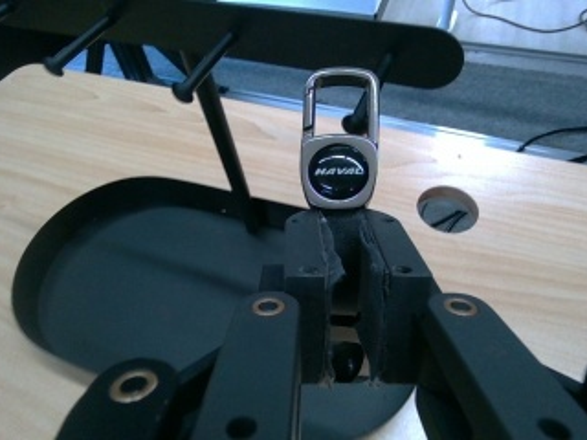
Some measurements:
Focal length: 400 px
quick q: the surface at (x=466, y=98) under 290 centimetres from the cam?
Yes
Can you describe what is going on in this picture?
A black robot gripper is holding a silver keychain with a carabiner-style clip and a black round badge reading HAVAL. Behind it, a black rack with pegs and a tray-like base stands on a light wooden table. A carpeted floor and some cables can be seen in the background.
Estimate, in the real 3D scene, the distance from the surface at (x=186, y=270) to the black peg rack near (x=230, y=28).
Close to 20.0 centimetres.
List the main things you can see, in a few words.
Gripper, keychain, black rack with pegs, wooden table, cables
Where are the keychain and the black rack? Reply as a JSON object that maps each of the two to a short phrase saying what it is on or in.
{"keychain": "in the gripper's jaws", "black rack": "on the wooden table"}
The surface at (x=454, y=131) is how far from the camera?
The surface at (x=454, y=131) sits about 134.1 centimetres away.
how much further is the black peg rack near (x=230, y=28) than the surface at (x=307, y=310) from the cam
8.3 centimetres, approximately.
